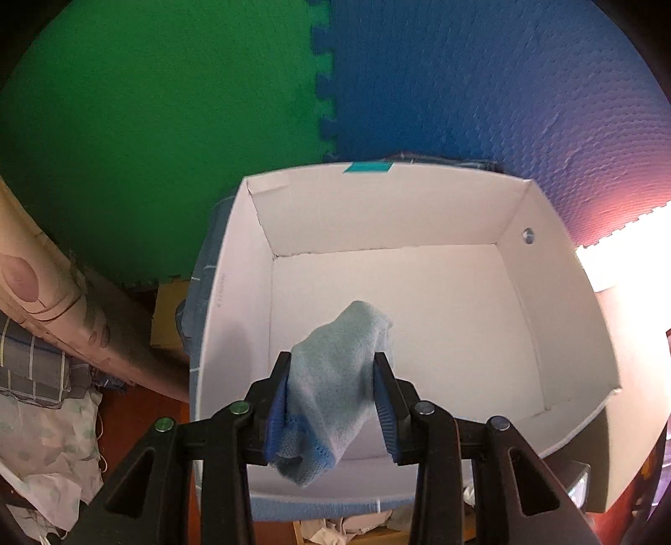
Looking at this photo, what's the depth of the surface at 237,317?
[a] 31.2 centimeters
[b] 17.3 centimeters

b

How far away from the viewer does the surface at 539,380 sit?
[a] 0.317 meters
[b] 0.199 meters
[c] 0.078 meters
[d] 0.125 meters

b

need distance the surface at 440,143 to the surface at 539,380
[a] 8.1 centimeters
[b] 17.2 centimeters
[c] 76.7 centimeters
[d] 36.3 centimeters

d

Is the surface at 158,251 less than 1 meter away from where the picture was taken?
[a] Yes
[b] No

a

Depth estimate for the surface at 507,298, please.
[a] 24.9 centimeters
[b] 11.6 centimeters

a

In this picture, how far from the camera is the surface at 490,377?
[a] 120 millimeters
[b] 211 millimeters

b

